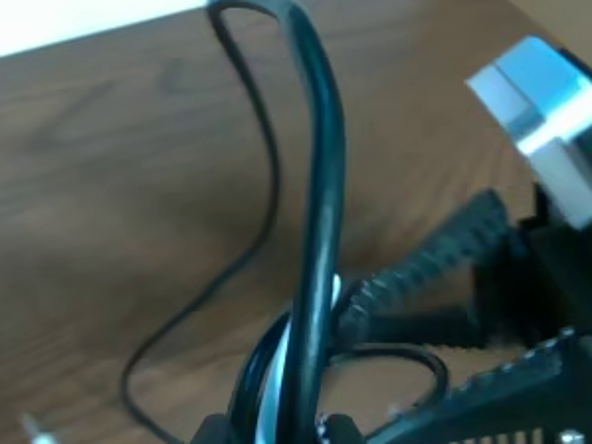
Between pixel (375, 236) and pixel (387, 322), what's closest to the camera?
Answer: Pixel (387, 322).
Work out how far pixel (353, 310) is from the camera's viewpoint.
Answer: 237mm.
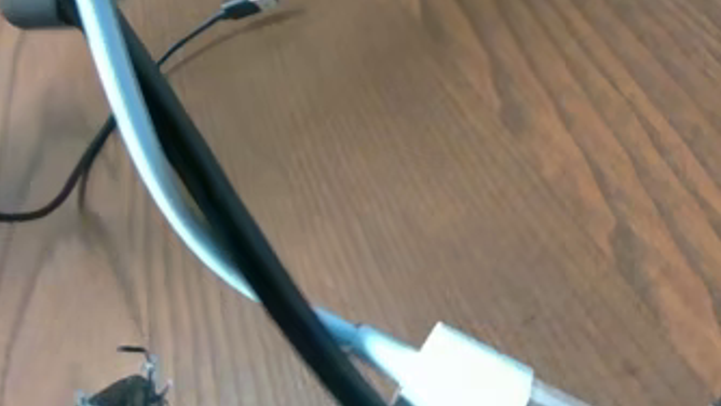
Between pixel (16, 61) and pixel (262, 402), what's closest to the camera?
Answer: Pixel (262, 402).
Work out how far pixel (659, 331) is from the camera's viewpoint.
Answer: 222mm.
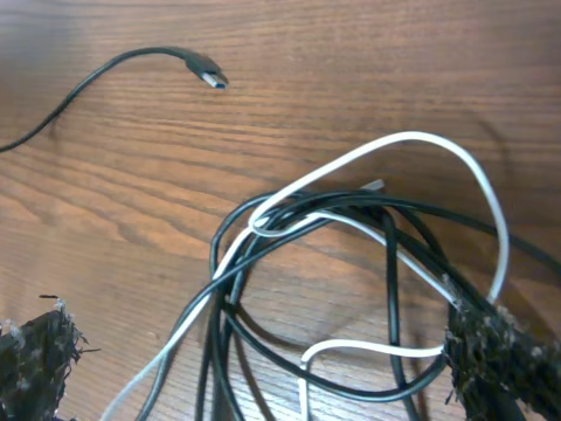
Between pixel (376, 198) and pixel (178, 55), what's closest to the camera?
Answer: Pixel (376, 198).
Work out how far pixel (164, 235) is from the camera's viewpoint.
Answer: 248mm.
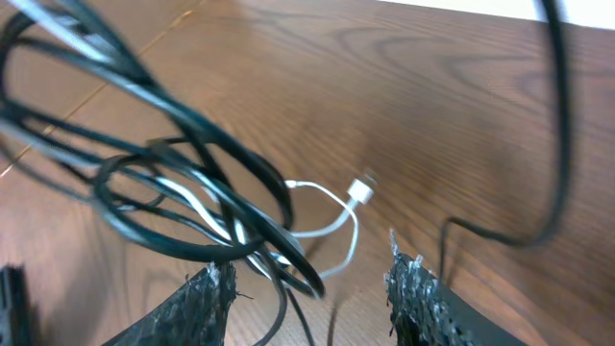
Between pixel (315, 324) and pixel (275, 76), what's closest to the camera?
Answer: Pixel (315, 324).
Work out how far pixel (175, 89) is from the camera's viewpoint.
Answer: 638mm.
